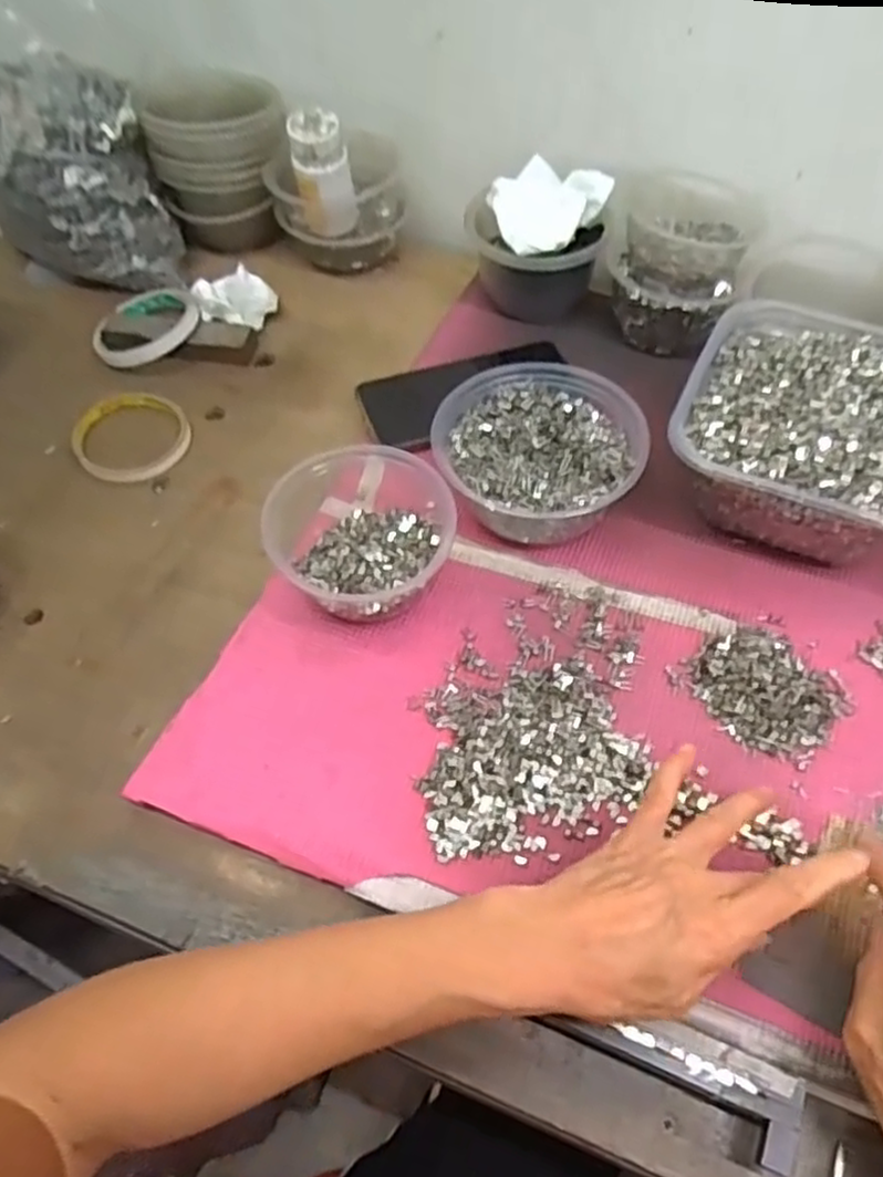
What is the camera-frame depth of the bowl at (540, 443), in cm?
53.2
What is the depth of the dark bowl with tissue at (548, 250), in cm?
62.6
